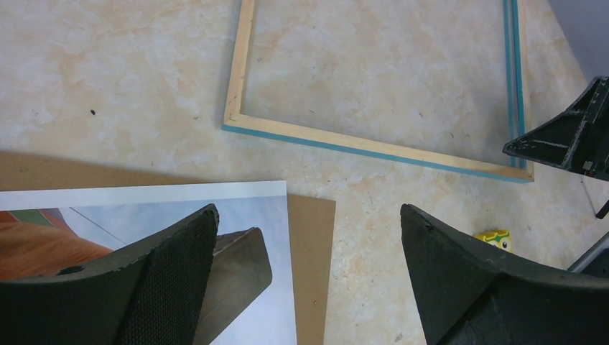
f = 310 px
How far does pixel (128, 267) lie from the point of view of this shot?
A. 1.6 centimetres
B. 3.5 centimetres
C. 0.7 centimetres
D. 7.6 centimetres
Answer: D. 7.6 centimetres
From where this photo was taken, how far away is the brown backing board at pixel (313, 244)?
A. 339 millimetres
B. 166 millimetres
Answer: A. 339 millimetres
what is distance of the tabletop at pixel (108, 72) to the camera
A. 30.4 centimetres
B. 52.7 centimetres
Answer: A. 30.4 centimetres
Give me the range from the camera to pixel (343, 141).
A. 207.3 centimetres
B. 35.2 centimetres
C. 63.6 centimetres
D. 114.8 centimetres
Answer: B. 35.2 centimetres
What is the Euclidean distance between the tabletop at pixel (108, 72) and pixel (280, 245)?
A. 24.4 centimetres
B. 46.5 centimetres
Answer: A. 24.4 centimetres
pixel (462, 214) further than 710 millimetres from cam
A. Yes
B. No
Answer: B. No
